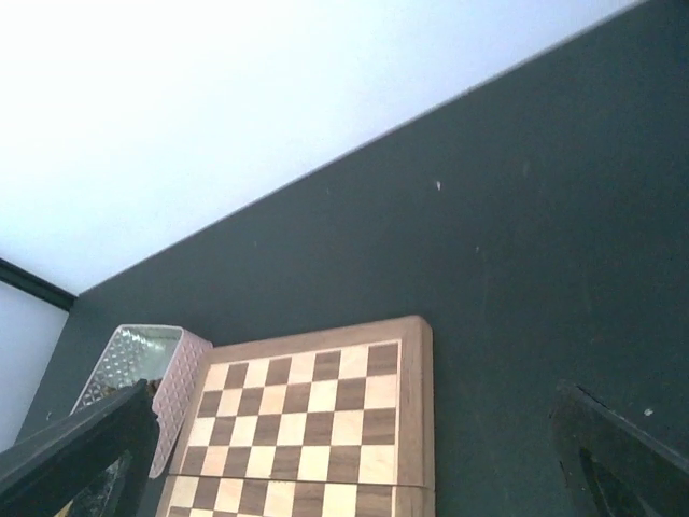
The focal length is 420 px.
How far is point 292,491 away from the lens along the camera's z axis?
0.361 m

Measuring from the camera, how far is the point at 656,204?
35.4 centimetres

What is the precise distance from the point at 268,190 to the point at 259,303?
0.252 metres

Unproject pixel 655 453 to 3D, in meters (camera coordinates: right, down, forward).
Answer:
(0.047, 0.029, 0.063)

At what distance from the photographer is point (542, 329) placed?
0.349 meters

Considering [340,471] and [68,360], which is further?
[68,360]

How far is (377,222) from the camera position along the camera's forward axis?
523mm

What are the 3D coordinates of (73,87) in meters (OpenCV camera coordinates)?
(-0.370, -0.239, 0.578)

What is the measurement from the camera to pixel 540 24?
541 millimetres

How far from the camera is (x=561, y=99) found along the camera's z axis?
0.473m

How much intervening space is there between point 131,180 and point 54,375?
0.390m

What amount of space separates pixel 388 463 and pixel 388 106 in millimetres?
486

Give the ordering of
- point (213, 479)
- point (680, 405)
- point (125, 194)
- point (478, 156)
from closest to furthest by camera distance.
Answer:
point (680, 405) < point (213, 479) < point (478, 156) < point (125, 194)

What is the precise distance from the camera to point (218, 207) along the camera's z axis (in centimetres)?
76.4

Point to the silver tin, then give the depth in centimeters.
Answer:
(138, 361), 63.5 centimeters

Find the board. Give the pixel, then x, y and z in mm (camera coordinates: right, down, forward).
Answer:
[313, 415], at (-24, 144, 391)

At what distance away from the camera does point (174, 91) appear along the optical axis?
0.590 meters

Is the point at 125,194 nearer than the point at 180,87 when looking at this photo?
No

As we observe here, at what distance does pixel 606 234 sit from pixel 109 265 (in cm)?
88.5
